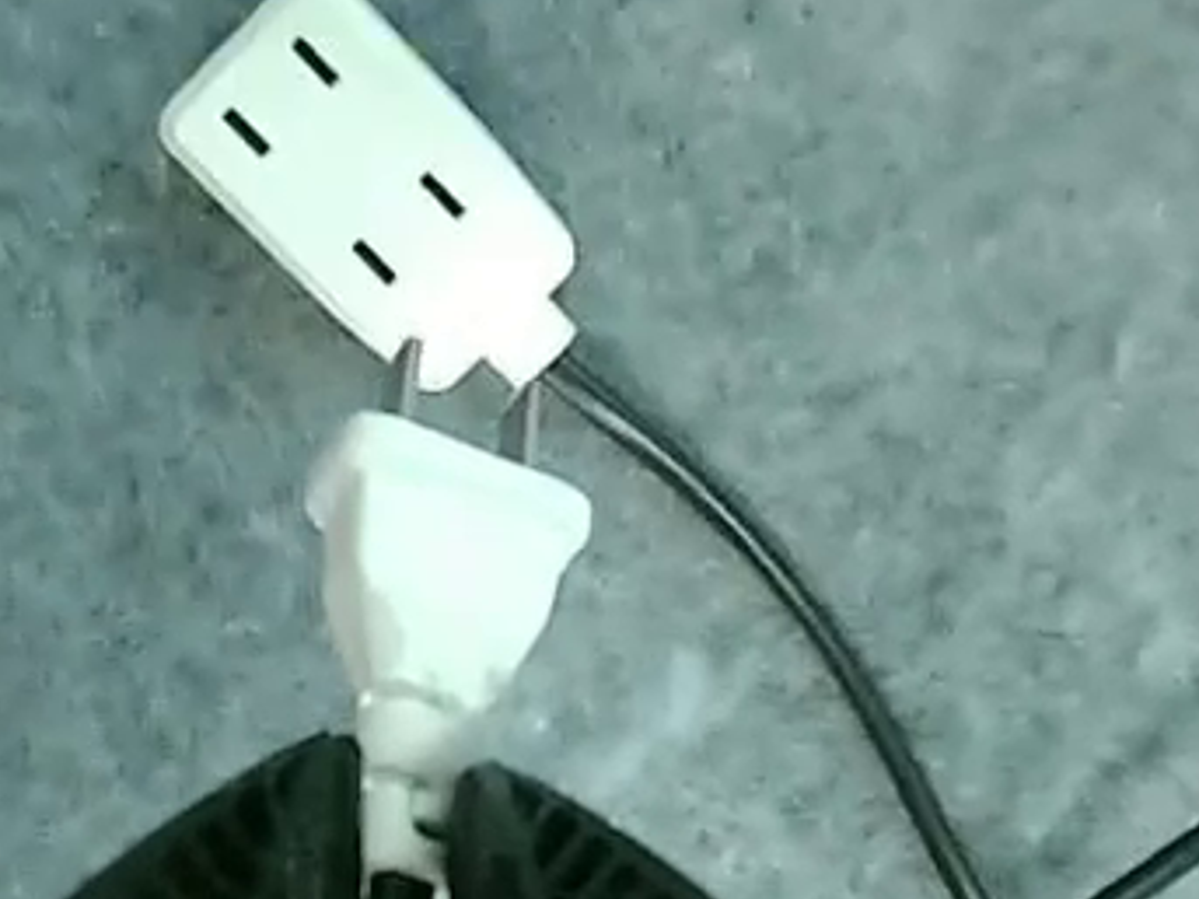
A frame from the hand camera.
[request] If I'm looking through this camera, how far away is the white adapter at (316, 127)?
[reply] It's 18.9 cm away.
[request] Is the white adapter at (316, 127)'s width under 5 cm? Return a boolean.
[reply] true
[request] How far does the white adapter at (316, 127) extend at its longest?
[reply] Roughly 5.6 cm.
